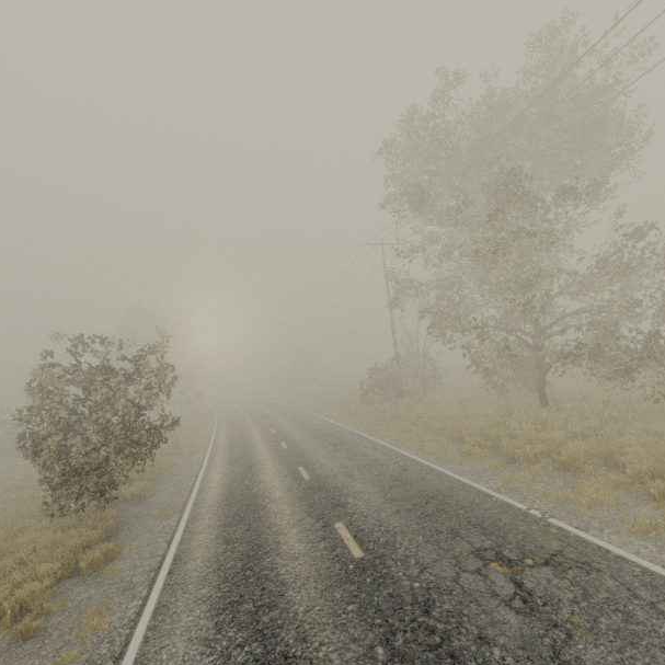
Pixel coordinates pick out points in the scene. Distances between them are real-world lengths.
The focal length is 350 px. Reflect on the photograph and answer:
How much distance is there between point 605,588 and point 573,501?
127 inches

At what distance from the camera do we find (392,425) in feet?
57.5

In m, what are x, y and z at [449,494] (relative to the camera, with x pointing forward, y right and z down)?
(8.30, 2.78, 3.86)

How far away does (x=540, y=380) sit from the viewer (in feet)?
49.4

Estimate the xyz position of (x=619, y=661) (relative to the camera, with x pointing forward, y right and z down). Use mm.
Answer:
(3595, 2949, 3386)

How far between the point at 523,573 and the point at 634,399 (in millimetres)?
12510

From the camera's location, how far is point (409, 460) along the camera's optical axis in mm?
11445

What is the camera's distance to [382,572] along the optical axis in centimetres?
566

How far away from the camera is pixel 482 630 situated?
4222mm

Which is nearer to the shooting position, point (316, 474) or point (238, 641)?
point (238, 641)

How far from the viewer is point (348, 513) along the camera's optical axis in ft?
26.4

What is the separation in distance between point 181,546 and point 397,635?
5.84 meters

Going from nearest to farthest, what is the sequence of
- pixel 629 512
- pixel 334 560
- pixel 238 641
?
1. pixel 238 641
2. pixel 334 560
3. pixel 629 512

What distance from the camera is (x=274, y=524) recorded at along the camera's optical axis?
817 cm

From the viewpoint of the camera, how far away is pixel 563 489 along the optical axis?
808cm

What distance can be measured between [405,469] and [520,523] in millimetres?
4225

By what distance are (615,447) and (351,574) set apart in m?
7.76

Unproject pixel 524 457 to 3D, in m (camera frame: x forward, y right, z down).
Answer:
(10.18, 5.56, 3.65)

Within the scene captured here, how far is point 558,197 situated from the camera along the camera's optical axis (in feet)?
33.6

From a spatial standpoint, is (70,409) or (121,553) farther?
(70,409)

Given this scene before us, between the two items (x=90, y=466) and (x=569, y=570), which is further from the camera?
(x=90, y=466)

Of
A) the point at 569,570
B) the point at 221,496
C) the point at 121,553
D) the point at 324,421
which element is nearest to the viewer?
the point at 569,570

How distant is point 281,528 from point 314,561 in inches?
70.9
